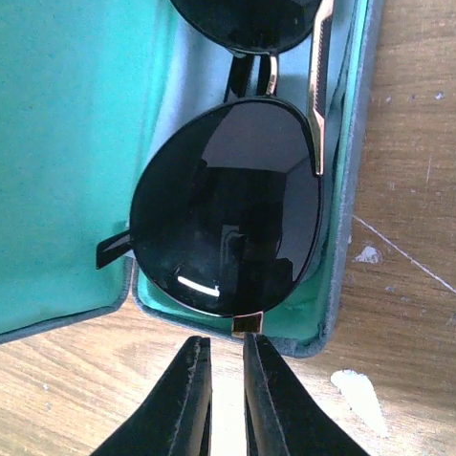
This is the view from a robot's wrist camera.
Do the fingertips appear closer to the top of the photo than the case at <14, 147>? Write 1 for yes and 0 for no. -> 0
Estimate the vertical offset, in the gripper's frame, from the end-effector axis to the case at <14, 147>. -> 50 mm up
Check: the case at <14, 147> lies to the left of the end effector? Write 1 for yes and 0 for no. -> 1
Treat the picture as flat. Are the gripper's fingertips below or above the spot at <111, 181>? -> below
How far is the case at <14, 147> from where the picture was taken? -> 87 mm
